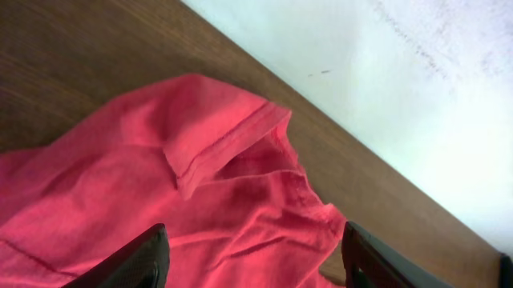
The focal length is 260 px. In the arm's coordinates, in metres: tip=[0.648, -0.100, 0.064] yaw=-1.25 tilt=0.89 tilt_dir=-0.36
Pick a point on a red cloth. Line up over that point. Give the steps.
Red cloth: pixel (179, 159)
Going straight down, the gripper lands at: (184, 221)
Error right in the image ≈ -0.011 m
Error up in the image ≈ 0.032 m
Image right, in the arm's axes = (cos(yaw), sin(yaw)) = (cos(-1.25), sin(-1.25)) = (0.315, -0.949)
Image up, in the arm's axes = (-sin(yaw), cos(yaw)) = (0.949, 0.315)
Move = error right · image right + error up · image up = -0.011 · (0.315, -0.949) + 0.032 · (0.949, 0.315) = (0.027, 0.021) m
Goal = tip + move = (0.648, -0.100) + (0.027, 0.021) = (0.675, -0.079) m
Length of the move = √(0.027² + 0.021²) = 0.034 m
Lined up already (within 0.02 m)? 0.034 ≥ 0.02, so no
